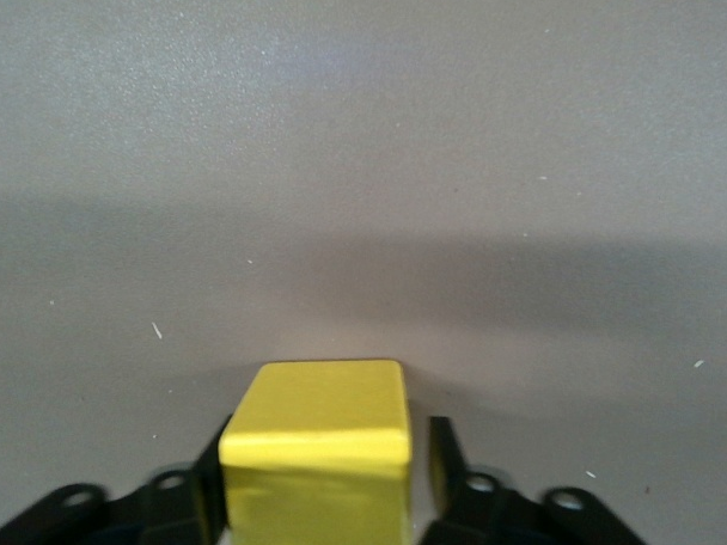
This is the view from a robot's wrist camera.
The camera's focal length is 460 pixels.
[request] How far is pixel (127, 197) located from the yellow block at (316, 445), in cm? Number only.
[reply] 10.5
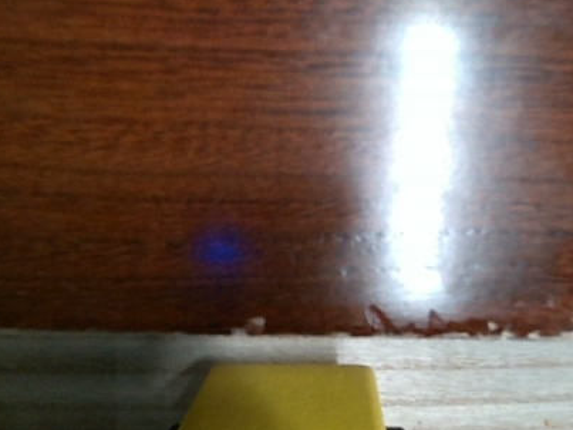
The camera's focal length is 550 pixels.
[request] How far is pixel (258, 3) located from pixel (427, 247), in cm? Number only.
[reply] 5.0
